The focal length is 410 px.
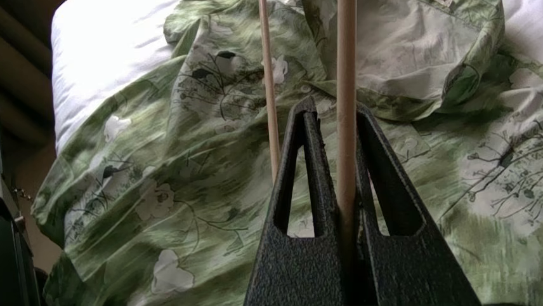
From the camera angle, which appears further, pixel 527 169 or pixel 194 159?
pixel 194 159

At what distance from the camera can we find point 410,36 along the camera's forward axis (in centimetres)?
47.5

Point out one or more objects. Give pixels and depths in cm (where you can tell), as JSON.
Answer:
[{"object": "hanger", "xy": [345, 22]}, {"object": "shirt", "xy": [525, 182], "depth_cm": 33.4}]

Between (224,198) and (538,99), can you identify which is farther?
(224,198)

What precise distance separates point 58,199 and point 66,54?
0.310 meters

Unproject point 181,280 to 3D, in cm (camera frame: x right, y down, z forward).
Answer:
(-8.3, 11.7, 39.1)

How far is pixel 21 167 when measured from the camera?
1602mm

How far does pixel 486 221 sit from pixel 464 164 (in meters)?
0.059

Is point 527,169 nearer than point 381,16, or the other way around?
point 527,169

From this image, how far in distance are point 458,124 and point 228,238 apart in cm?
25.8

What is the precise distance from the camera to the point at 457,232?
0.341m

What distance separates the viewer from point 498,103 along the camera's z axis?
37.4cm

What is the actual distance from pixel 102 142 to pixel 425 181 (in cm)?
40.4

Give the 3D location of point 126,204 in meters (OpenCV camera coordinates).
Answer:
(-0.153, 0.054, 0.447)

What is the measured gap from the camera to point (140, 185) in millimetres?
447

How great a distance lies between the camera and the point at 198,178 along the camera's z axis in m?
0.449

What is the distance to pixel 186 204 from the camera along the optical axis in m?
0.442

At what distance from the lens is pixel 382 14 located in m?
0.514
